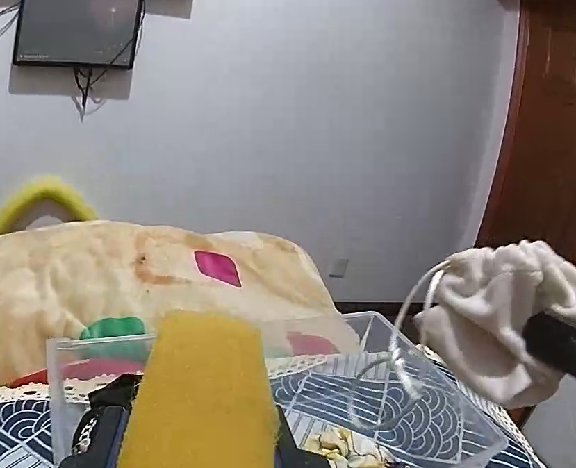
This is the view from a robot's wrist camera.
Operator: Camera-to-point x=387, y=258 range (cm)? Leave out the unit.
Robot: 214.5
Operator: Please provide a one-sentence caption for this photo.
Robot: A white cloth pouch with a cord hangs near a clear container in a room with patterned bedding.
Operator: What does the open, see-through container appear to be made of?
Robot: Clear plastic
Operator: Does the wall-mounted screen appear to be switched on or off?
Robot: Switched off
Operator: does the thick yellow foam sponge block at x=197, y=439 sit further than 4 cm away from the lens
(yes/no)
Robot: Yes.
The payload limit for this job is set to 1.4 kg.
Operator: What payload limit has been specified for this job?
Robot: The specified payload limit is 1.4 kg.
